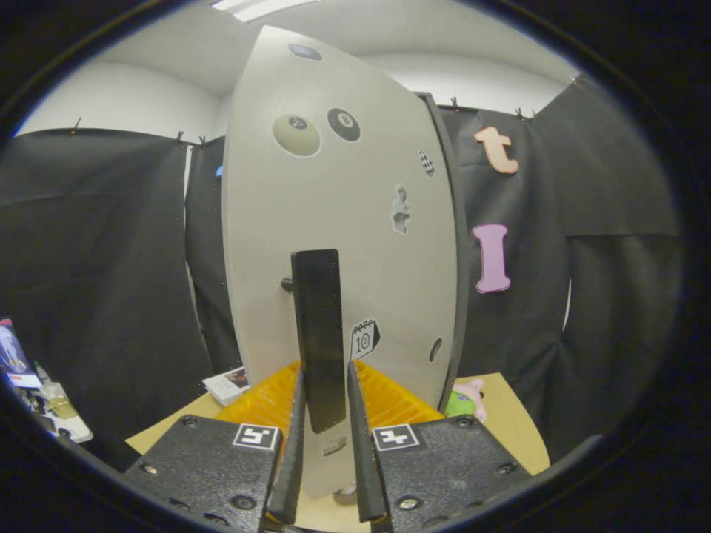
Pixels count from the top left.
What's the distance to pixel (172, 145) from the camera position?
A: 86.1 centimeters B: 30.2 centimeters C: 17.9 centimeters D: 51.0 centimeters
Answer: A
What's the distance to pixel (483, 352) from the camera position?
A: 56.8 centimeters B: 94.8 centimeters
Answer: B
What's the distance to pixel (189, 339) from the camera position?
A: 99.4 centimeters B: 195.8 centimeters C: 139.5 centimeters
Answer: A
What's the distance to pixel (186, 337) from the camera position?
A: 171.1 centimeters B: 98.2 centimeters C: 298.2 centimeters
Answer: B
